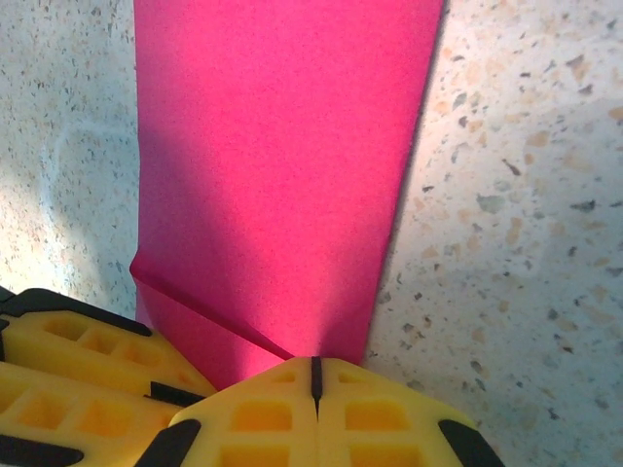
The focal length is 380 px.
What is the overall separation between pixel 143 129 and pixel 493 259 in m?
0.114

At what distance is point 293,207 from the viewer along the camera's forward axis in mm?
96

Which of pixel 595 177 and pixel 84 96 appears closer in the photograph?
pixel 595 177

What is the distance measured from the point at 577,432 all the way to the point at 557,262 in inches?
1.24

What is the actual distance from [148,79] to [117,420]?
0.327 feet

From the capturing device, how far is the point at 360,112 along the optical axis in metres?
0.082

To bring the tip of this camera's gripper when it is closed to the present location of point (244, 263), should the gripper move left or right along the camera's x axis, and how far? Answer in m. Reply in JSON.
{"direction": "left", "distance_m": 0.021}

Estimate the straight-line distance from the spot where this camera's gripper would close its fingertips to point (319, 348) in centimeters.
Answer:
0.8

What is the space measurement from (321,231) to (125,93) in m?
0.091

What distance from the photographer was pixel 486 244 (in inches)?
2.84

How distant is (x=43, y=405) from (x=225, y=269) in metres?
0.053

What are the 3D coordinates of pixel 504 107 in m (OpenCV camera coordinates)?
(0.034, -0.023, 0.067)

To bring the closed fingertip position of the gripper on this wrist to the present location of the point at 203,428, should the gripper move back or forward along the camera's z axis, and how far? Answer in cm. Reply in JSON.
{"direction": "back", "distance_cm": 3.3}

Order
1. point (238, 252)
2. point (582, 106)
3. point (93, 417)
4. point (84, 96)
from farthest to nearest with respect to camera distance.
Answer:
point (84, 96)
point (238, 252)
point (93, 417)
point (582, 106)

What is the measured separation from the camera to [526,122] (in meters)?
0.065

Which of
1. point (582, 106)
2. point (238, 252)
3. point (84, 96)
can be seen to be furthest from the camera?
point (84, 96)

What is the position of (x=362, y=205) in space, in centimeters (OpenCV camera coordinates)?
(1.1, -0.7, 8.5)

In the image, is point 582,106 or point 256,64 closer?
point 582,106

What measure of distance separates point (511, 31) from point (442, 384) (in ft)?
0.227

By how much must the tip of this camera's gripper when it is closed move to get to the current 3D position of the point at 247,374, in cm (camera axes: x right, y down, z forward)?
(-2.0, 0.5, 1.7)

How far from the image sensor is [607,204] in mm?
61

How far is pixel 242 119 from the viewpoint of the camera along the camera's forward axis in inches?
3.98

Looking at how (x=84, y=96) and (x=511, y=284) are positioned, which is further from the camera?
(x=84, y=96)

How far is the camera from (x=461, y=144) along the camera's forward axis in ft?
0.236

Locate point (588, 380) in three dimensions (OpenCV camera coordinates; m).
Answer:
(0.048, 0.025, 0.066)

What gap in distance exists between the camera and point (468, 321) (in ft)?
0.250

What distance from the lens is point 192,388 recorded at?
0.361ft
